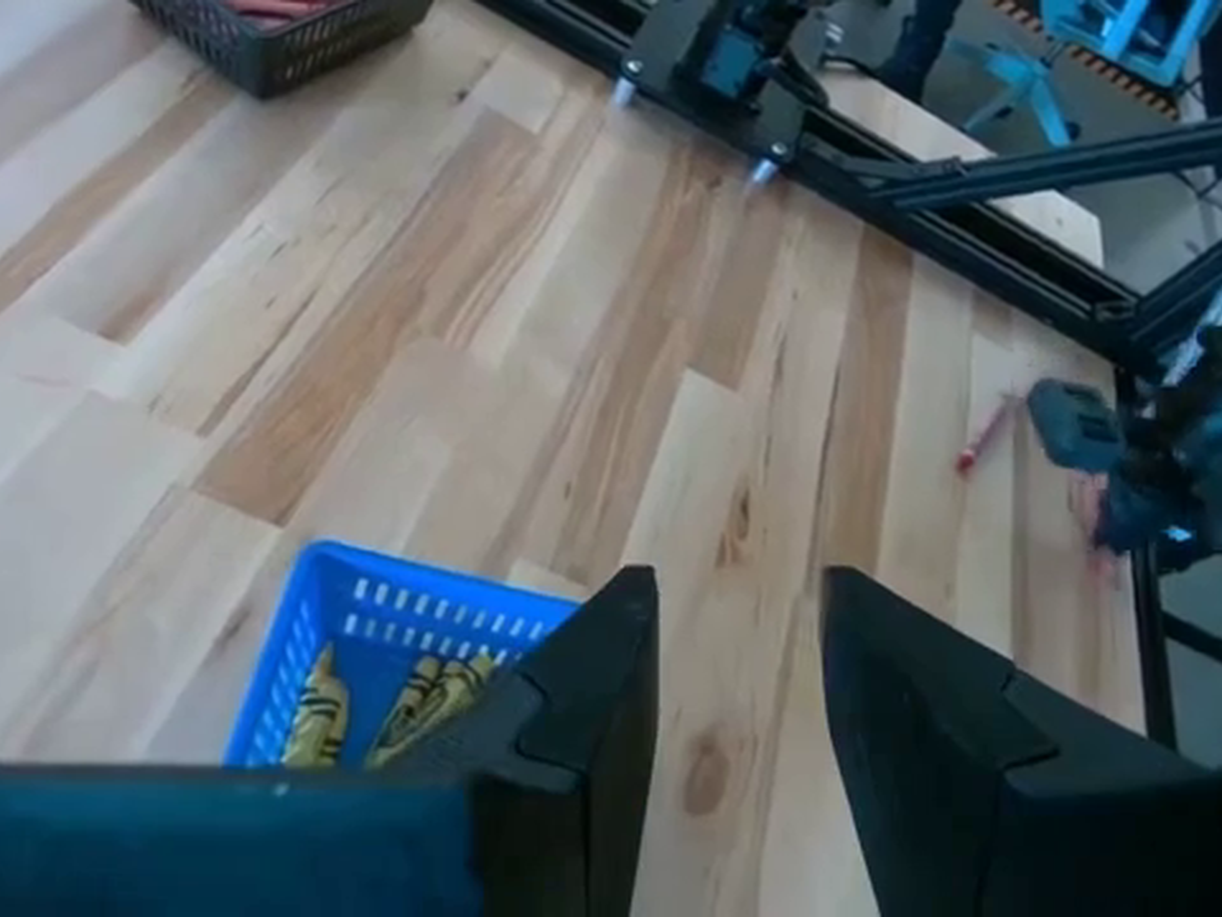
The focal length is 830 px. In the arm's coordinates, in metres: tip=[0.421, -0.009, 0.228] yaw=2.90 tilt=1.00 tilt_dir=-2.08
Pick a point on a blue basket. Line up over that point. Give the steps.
Blue basket: at (398, 610)
Where the gripper would land: (447, 867)
Offset right in the picture ≈ -0.036 m
Offset up in the picture ≈ 0.078 m
Picture right, in the arm's axes = (cos(yaw), sin(yaw)) = (cos(2.90), sin(2.90)) = (-0.971, 0.239)
Picture up, in the arm's axes = (-sin(yaw), cos(yaw)) = (-0.239, -0.971)
Move = offset right · picture right + offset up · picture up = -0.036 · (-0.971, 0.239) + 0.078 · (-0.239, -0.971) = (0.016, -0.084) m
Goal = tip + move = (0.421, -0.009) + (0.016, -0.084) = (0.437, -0.093) m
Length of the move = √(0.016² + (-0.084)²) = 0.086 m
Already lined up (within 0.02 m)? 0.086 ≥ 0.02, so no
